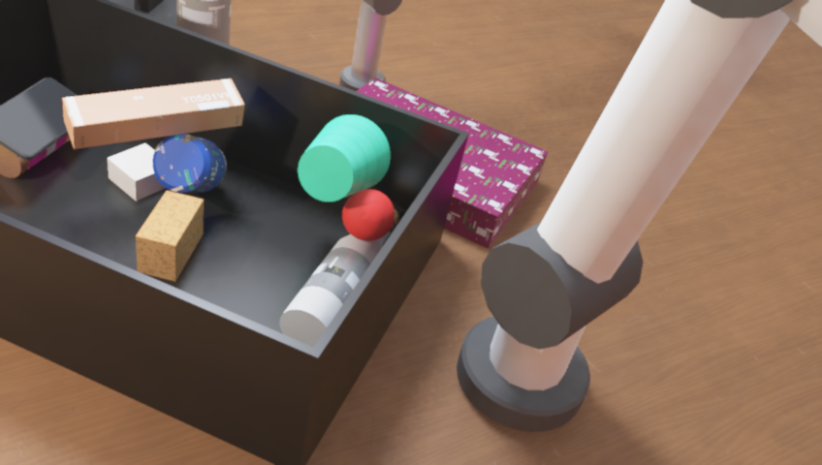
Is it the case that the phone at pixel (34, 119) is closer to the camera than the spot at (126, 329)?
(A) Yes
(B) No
(B)
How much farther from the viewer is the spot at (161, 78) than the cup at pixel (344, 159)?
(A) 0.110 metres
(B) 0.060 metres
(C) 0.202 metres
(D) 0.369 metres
(C)
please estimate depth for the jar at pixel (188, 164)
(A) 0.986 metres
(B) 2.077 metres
(A)
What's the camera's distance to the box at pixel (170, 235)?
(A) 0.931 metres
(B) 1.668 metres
(A)
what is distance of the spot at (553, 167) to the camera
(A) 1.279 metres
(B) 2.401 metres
(A)
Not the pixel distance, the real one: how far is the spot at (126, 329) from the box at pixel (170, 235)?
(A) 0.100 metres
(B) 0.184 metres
(B)
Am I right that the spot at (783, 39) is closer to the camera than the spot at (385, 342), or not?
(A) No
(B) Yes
(A)
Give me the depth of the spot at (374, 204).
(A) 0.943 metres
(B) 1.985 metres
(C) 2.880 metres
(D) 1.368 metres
(A)
